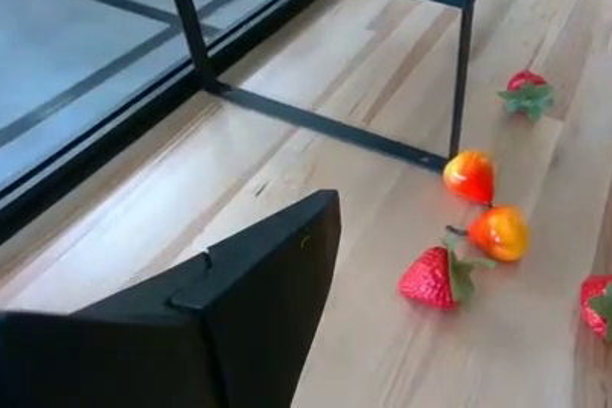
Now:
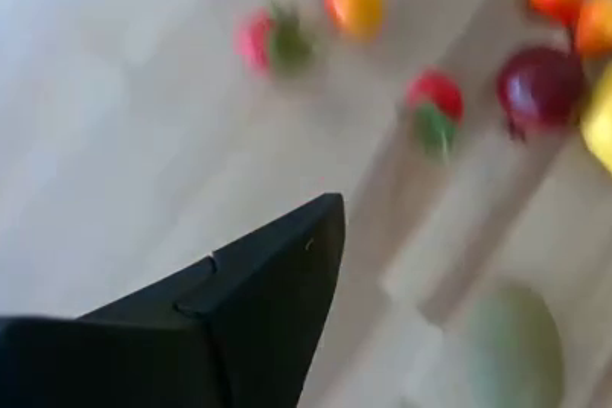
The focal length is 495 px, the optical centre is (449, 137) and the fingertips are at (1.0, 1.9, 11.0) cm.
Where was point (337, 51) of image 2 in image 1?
[494, 282]
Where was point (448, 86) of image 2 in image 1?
out of view
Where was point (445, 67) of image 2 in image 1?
[602, 272]
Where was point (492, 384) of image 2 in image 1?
out of view
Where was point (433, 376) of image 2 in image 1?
out of view
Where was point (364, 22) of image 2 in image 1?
[520, 241]
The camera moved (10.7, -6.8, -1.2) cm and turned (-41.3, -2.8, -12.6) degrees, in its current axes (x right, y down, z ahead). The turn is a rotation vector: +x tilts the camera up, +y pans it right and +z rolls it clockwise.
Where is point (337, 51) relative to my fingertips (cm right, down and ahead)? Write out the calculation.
Match in image 1: (494, 282)
Lens distortion: small
Corrected for the turn = (494, 282) rotated by (41.3, 2.8, 12.6) degrees = (530, -80)
Disparity in x = 530 − 337 = 193 px
Pixels from centre = 530 − 449 = 81 px
Depth = (focal length × move right − pixels from centre × move ahead) ÷ disparity = (495 × 10.7 − 81 × (-1.2)) ÷ 193 = (5296.5 − (-97.2)) ÷ 193 = 5393.7 ÷ 193 = 27.9 cm
Right of the camera = (x − centre x) × depth ÷ focal length = (337 − 449) × 27.9 ÷ 495 = -6.3 cm
Down from the camera = (y − centre y) × depth ÷ focal length = (51 − 137) × 27.9 ÷ 495 = -4.8 cm
From the fingertips = (right, down, depth) − fingertips = (-6.3, -4.8, 27.9) − (1.0, 1.9, 11.0) = (-7.3, -6.7, 16.9) cm
Between the fingers? no
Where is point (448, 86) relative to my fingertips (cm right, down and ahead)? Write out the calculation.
Match in image 1: out of view, so can't triangulate
Estimated depth ≈ 26.1 cm
Right of the camera = (x − centre x) × depth ÷ focal length = (448 − 449) × 26.1 ÷ 495 = -0.1 cm
Down from the camera = (y − centre y) × depth ÷ focal length = (86 − 137) × 26.1 ÷ 495 = -2.7 cm
From the fingertips = (right, down, depth) − fingertips = (-0.1, -2.7, 26.1) − (1.0, 1.9, 11.0) = (-1.1, -4.6, 15.1) cm
Between the fingers? no
